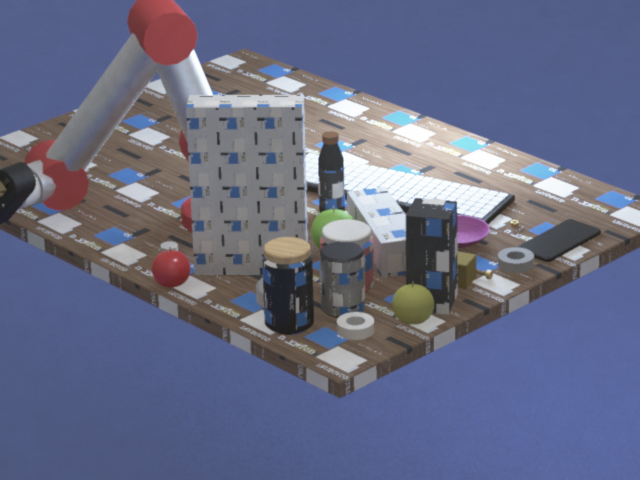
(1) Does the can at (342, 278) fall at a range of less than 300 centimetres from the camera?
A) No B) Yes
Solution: A
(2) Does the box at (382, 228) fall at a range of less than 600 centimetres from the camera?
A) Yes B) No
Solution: A
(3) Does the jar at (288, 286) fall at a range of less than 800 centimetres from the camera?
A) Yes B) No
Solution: A
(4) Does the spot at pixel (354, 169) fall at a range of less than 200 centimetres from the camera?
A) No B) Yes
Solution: A
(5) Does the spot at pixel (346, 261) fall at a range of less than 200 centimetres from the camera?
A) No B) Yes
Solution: A
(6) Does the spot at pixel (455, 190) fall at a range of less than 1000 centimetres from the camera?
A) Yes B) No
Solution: A
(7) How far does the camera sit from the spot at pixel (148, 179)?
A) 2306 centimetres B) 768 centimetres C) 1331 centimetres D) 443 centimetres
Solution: D
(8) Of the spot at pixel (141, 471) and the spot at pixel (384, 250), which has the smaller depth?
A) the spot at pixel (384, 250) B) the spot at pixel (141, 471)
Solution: A
